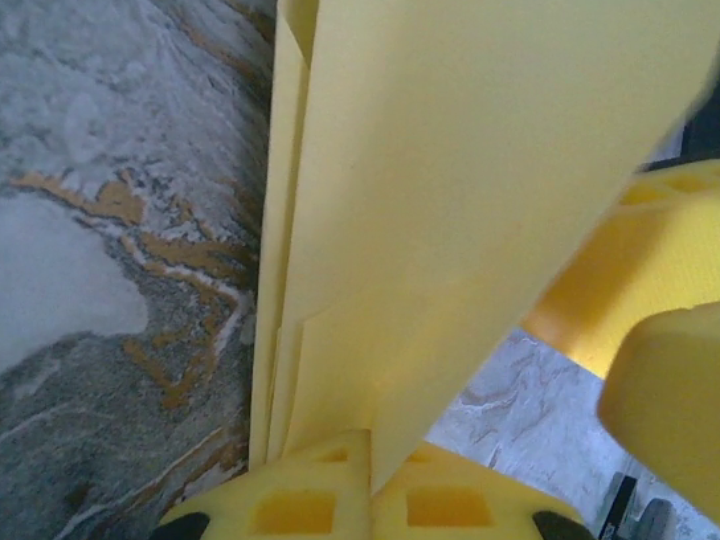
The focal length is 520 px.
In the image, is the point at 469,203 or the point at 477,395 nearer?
the point at 469,203

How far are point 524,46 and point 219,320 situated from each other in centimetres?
5.5

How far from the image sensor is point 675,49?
7.4cm

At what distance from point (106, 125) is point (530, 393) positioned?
0.172 m

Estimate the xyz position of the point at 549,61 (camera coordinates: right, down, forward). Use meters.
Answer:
(0.026, -0.029, 0.071)

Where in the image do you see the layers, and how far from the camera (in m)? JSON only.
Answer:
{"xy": [459, 144], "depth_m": 0.073}

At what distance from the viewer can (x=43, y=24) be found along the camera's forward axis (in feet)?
0.155

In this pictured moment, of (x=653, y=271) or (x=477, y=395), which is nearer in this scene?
(x=653, y=271)

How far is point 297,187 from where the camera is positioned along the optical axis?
70 millimetres

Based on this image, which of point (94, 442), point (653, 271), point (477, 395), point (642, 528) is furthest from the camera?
point (642, 528)

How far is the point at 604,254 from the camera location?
86mm

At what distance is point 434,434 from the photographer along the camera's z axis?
0.427 ft

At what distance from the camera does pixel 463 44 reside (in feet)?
0.224

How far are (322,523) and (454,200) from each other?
4.8cm

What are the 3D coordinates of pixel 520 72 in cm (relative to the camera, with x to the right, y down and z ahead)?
(2.2, -2.7, 7.1)

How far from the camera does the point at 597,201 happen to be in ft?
0.255

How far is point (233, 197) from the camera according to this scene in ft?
0.224
